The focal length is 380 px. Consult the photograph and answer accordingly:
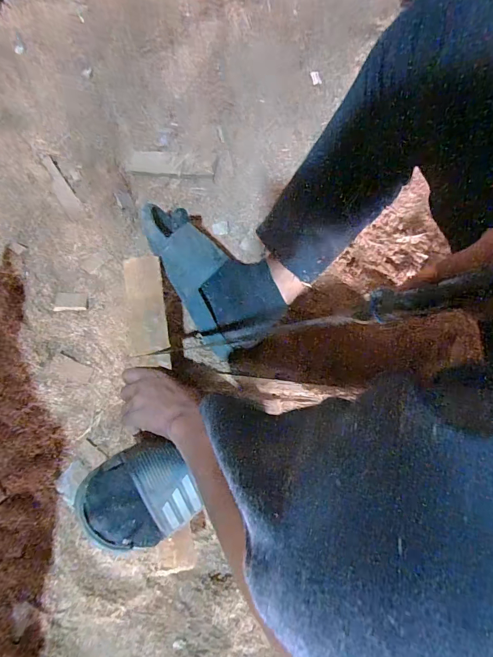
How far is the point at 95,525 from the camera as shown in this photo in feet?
1.259

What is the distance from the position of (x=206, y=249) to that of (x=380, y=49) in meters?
0.320

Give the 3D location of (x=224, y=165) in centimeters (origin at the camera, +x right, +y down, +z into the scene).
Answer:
(-4.2, -30.7, 71.4)

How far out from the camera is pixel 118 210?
2.284 ft

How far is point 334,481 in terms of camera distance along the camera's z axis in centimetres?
20.8

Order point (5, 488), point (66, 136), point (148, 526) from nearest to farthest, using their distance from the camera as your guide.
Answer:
point (148, 526)
point (5, 488)
point (66, 136)

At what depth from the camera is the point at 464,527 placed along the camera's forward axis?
0.183 m

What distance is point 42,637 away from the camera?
0.546m

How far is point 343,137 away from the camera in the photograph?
48.2 cm

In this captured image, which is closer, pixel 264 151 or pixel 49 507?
pixel 49 507

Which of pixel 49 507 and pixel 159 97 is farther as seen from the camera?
pixel 159 97

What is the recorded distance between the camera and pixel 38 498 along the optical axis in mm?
584

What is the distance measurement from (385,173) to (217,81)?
45.5 cm

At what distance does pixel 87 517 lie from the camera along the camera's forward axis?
384mm

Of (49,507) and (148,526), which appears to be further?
(49,507)

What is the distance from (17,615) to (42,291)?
0.485m

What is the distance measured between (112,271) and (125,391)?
25.9 centimetres

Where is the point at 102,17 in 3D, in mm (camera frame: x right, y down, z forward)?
(-293, -630, 771)

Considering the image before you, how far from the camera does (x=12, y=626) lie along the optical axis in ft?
1.765

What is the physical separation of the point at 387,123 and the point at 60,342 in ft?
1.871

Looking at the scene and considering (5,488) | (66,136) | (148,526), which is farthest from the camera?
(66,136)

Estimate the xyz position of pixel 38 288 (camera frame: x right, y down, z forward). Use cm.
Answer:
(-35.5, -6.8, 64.8)

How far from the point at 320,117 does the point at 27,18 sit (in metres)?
0.638
